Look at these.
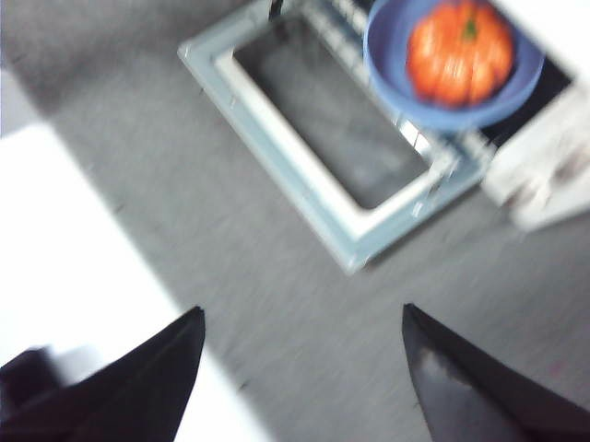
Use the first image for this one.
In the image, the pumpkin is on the right.
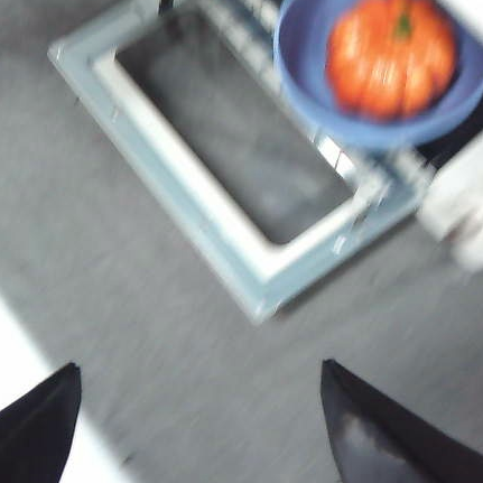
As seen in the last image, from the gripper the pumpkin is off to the right.
